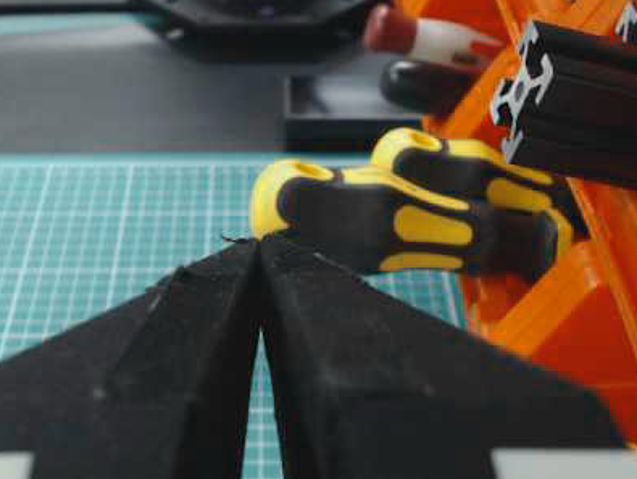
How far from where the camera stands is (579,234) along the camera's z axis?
318mm

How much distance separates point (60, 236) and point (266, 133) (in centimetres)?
14.5

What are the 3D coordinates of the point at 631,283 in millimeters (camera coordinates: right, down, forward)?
(55, 8, 188)

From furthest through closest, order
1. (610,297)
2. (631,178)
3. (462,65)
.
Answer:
(462,65) > (610,297) > (631,178)

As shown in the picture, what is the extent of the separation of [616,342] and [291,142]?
35.6 cm

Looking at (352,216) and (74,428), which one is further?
(352,216)

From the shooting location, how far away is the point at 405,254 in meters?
0.291

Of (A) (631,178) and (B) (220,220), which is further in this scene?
(B) (220,220)

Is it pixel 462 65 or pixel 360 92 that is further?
pixel 360 92

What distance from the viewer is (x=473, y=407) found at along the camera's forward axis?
3.00 inches

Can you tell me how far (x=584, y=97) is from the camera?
173 millimetres

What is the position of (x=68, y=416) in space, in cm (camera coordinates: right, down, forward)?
(-1.8, 1.3, 7.4)

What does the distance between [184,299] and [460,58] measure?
29.6 cm

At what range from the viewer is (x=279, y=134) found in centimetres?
61.8

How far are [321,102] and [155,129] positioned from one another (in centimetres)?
10.1

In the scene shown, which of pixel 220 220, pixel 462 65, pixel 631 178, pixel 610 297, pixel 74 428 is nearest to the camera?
pixel 74 428

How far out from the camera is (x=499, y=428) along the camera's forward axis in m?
0.074

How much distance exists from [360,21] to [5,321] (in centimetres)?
34.7

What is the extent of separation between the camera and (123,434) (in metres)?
0.072

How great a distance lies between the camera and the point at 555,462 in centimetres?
7.1

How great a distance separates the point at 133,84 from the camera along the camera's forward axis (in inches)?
25.69

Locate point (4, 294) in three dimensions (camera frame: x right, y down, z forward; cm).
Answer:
(-15.3, 2.7, 50.2)

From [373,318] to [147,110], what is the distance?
1.790ft
